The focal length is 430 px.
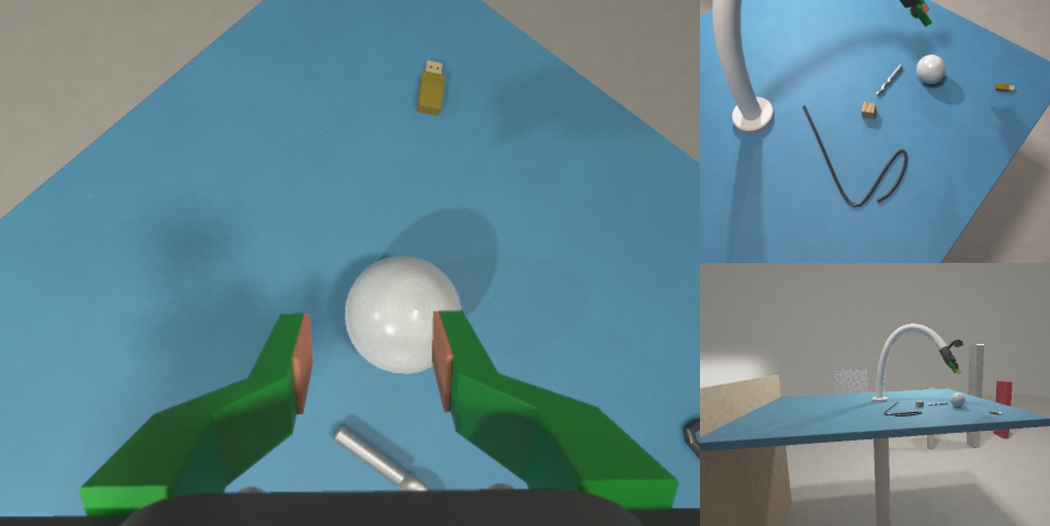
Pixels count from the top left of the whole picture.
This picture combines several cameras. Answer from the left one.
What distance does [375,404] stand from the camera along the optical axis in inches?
10.70

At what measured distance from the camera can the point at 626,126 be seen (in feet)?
1.10

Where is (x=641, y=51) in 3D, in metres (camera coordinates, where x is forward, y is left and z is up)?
(1.393, -0.983, 0.711)

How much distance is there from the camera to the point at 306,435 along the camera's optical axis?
26.4 cm

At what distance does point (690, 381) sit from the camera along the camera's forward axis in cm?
29.5

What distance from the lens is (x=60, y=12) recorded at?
47.91 inches

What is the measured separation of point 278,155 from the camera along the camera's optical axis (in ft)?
0.99

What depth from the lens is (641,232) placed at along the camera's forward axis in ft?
1.03

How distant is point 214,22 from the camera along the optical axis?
1259 mm

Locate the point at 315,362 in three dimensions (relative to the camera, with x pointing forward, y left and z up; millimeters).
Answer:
(274, 21, -62)

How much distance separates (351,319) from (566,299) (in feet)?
0.53
